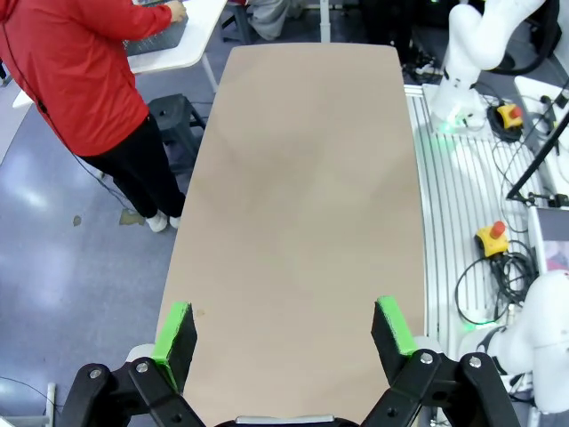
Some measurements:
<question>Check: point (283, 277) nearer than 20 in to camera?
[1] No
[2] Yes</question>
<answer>[1]</answer>
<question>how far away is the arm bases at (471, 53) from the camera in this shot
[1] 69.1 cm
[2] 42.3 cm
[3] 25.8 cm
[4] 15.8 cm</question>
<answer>[1]</answer>
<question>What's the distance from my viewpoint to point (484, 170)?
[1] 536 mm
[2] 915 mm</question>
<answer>[2]</answer>
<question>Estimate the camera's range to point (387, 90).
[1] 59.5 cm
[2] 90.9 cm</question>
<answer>[2]</answer>
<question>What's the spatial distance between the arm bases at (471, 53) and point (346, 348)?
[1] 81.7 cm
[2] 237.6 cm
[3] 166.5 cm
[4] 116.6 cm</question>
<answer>[1]</answer>
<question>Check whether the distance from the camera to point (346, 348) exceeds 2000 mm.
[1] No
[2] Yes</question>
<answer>[1]</answer>
